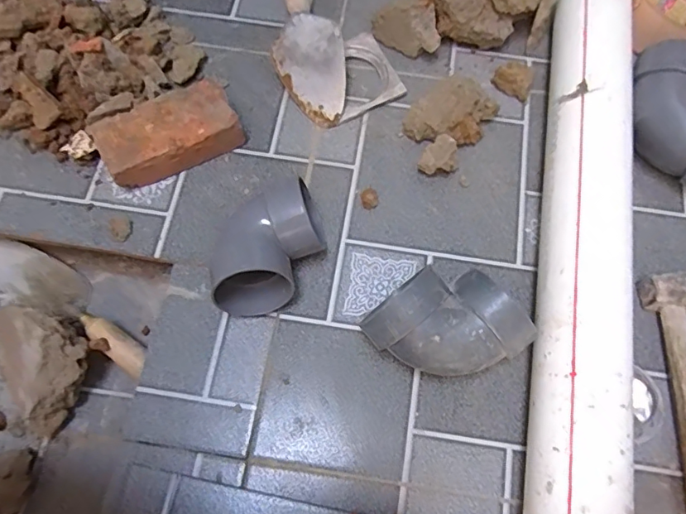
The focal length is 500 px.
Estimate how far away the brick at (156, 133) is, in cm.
58.5
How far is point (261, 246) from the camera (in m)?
0.476
